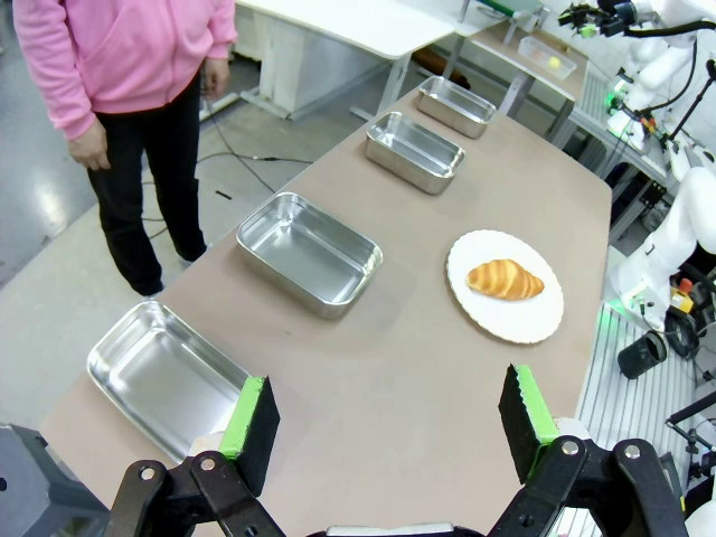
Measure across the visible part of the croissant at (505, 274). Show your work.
Real size ≈ 6.6 cm
Edge pixels: (505, 258), (505, 299)
Apparent size = 299 - 258 = 41 px
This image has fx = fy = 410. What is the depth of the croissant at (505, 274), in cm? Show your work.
Depth = focal length * real size / apparent size = 410 * 6.6 / 41 = 66.0 cm
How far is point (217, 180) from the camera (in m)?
1.84
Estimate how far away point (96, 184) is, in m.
0.89
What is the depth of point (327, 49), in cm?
199.4
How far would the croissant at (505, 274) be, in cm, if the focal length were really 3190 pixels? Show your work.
Depth = focal length * real size / apparent size = 3190 * 6.6 / 41 = 513.5 cm
